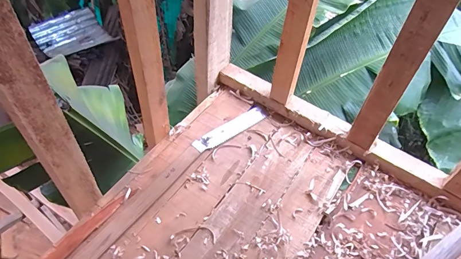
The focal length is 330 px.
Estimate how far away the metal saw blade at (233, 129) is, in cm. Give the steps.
Endpoints: (195, 149), (263, 110)
Actual size ≈ 17.7 cm
Apparent size = √((263 − 195)² + (149 − 110)²) = 78 px
Depth = focal length × actual size / apparent size = 330 × 17.7 / 78 = 74.9 cm
